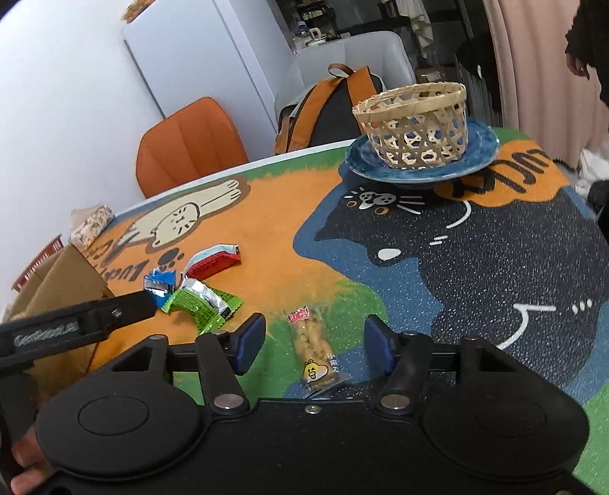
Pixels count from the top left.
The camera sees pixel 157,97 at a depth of 39.4 in.
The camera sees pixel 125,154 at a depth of 36.8 in.
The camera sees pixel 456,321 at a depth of 5.8 in.
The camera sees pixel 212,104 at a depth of 37.1 in.
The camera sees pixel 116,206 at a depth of 35.7 in.
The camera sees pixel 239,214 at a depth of 13.5 in.
